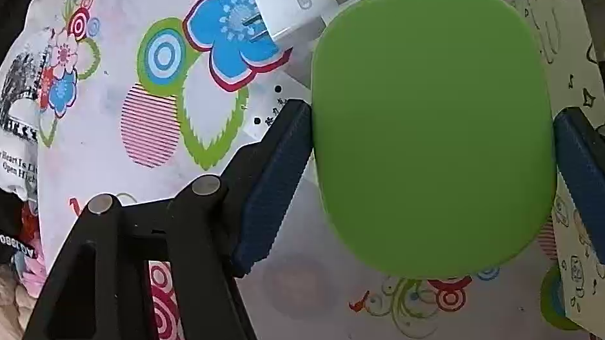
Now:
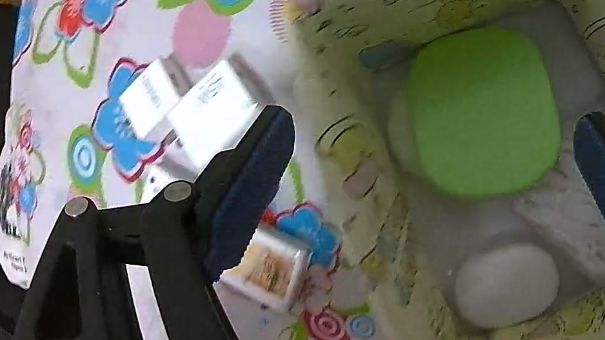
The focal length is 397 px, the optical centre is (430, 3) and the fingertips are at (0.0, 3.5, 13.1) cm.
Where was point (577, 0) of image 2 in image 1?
out of view
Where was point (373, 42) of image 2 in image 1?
out of view
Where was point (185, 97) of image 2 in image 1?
[349, 3]
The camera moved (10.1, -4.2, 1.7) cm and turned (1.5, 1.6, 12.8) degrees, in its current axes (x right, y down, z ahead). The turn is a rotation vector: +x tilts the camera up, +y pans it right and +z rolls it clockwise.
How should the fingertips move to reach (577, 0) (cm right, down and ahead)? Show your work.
In image 1: out of view, so can't triangulate
Depth by eye ≈ 21.1 cm
Right of the camera ≈ 8.2 cm
Down from the camera ≈ -0.2 cm
Offset = (right, down, depth) − fingertips = (8.2, -0.2, 21.1) − (0.0, 3.5, 13.1) = (8.2, -3.7, 8.0) cm
Is that point where the fingertips would close? no
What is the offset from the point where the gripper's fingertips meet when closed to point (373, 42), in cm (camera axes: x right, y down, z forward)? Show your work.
In image 1: out of view, so can't triangulate
Depth by eye ≈ 19.1 cm
Right of the camera = (x − centre x) × depth ÷ focal length = (373 − 430) × 19.1 ÷ 397 = -2.7 cm
Down from the camera = (y − centre y) × depth ÷ focal length = (42 − 3) × 19.1 ÷ 397 = 1.9 cm
Offset = (right, down, depth) − fingertips = (-2.7, 1.9, 19.1) − (0.0, 3.5, 13.1) = (-2.7, -1.6, 6.0) cm
Is that point where the fingertips would close? no
